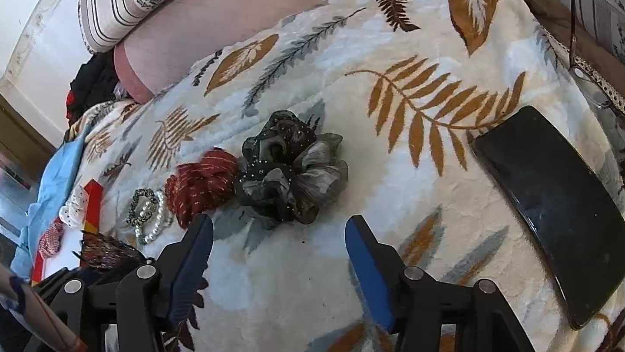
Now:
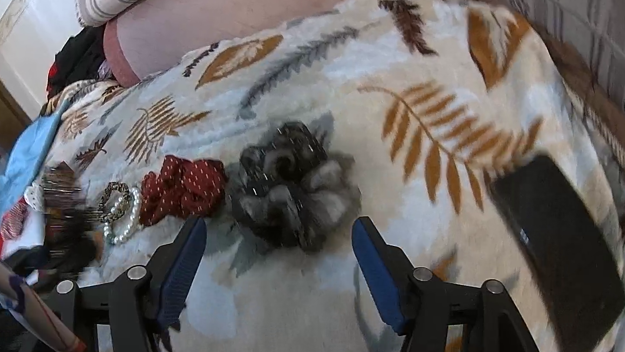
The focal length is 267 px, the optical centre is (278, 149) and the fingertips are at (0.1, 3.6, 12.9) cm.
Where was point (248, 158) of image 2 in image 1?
[248, 149]
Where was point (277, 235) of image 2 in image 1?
[276, 211]
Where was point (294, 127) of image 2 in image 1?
[283, 116]
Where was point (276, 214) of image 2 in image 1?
[272, 193]
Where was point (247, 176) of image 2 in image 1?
[248, 164]
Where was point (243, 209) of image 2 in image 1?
[246, 193]
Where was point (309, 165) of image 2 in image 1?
[300, 148]
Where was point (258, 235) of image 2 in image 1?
[262, 214]
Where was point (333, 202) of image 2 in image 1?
[322, 177]
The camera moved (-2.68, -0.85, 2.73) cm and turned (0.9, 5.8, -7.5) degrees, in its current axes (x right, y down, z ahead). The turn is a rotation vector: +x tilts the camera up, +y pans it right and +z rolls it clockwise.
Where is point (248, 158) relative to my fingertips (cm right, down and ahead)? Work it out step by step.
Match in image 1: (248, 149)
Lens distortion: small
Corrected for the turn = (248, 149) rotated by (-0.9, -5.8, 7.5) degrees = (220, 147)
Disparity in x = 220 − 248 = -28 px
Pixels from centre = 220 − 278 = -58 px
Depth = (focal length × move right − pixels from centre × move ahead) / disparity = (267 × (-2.68) − (-58) × 2.73) / (-28) = (-715.56 − (-158.34)) / (-28) = -557.22 / (-28) = 19.9 cm
Right of the camera = (x − centre x) × depth / focal length = (248 − 278) × 19.9 / 267 = -2.2 cm
Down from the camera = (y − centre y) × depth / focal length = (158 − 149) × 19.9 / 267 = 0.7 cm
From the fingertips = (right, down, depth) − fingertips = (-2.2, 0.7, 19.9) − (0.1, 3.6, 12.9) = (-2.3, -2.9, 7.0) cm
Between the fingers? no
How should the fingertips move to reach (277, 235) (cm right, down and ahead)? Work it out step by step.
Match in image 1: (276, 211)
Lens distortion: small
Corrected for the turn = (276, 211) rotated by (-0.9, -5.8, 7.5) degrees = (240, 213)
Disparity in x = 240 − 277 = -37 px
Pixels from centre = 240 − 278 = -38 px
Depth = (focal length × move right − pixels from centre × move ahead) / disparity = (267 × (-2.68) − (-38) × 2.73) / (-37) = (-715.56 − (-103.74)) / (-37) = -611.82 / (-37) = 16.5 cm
Right of the camera ≈ -0.1 cm
Down from the camera ≈ 5.5 cm
From the fingertips = (right, down, depth) − fingertips = (-0.1, 5.5, 16.5) − (0.1, 3.6, 12.9) = (-0.2, 1.9, 3.6) cm
Between the fingers? no
